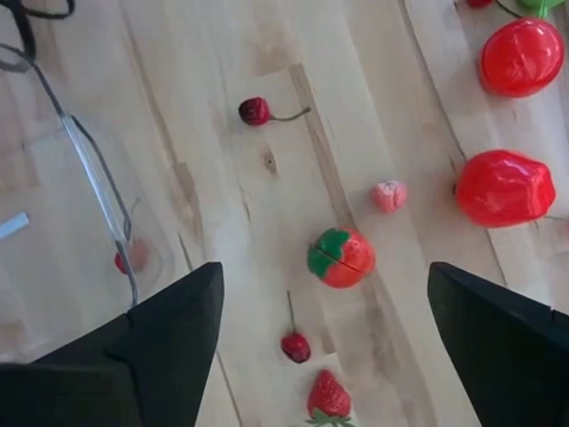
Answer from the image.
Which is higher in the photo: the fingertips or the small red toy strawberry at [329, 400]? The fingertips are higher in the photo.
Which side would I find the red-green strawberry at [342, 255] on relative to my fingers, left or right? Should be right.
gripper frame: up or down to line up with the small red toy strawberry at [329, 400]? It's down in the gripper's frame.
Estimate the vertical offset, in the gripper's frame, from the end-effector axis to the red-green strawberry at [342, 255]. You'd move 6 cm down.
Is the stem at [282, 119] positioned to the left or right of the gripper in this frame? Hmm, left.
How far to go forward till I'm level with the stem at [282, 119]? 21 cm along the approach axis.
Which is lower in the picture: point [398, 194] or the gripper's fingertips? In the picture, the gripper's fingertips appear lower than point [398, 194].
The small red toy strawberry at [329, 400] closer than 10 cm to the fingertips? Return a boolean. False
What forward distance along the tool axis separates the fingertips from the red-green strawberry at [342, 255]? 14 cm in the pointing direction.
